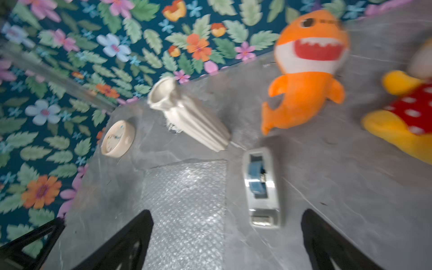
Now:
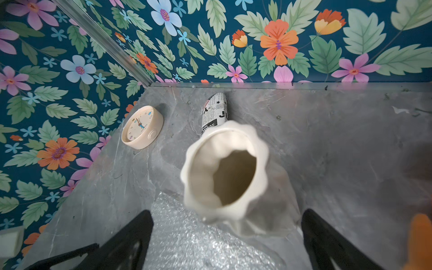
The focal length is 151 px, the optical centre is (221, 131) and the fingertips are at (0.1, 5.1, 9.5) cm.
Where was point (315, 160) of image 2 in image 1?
[234, 106]
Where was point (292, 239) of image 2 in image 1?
[229, 148]
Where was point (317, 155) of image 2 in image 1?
[234, 103]
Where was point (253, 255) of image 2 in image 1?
[211, 165]
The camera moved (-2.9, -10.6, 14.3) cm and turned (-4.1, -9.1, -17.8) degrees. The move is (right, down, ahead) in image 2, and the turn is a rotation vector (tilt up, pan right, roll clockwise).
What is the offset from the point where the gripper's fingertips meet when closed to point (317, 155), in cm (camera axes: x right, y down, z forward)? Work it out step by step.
In image 1: (234, 103)
Lens distortion: small, but non-square pixels can throw off triangulation
Estimated depth ≈ 23.1 cm
Right of the camera ≈ 14.5 cm
Down from the camera ≈ 3.4 cm
From the fingertips = (right, down, depth) - fingertips = (14.5, 3.4, 23.1) - (0.1, 5.1, 9.5) = (14.4, -1.7, 13.6) cm
Is that point where the fingertips would close? no
